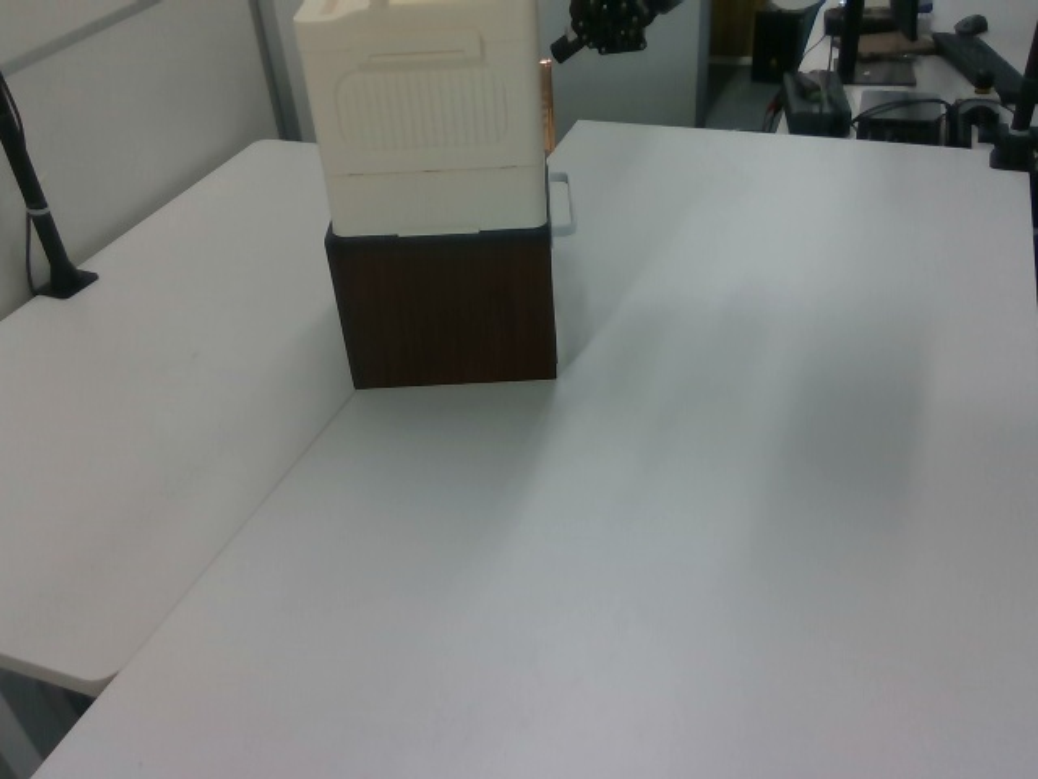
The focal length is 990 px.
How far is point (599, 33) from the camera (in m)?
1.15
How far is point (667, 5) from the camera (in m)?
1.11
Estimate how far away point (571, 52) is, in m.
1.17
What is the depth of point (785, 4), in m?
1.03
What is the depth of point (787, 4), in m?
1.03
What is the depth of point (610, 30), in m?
1.15
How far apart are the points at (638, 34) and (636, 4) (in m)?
0.05
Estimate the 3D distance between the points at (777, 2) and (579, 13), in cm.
22.2
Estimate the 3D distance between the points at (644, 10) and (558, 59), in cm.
11.3
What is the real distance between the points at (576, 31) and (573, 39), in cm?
1.2
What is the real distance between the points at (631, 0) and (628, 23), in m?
0.03
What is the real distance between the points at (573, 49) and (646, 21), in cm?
9.0
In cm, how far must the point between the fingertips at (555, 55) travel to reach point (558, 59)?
1.0
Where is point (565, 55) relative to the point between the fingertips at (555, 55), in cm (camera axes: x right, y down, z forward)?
1.1, 0.3, -0.9
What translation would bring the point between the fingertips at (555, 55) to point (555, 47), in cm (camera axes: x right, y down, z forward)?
-0.1, -0.4, -1.6
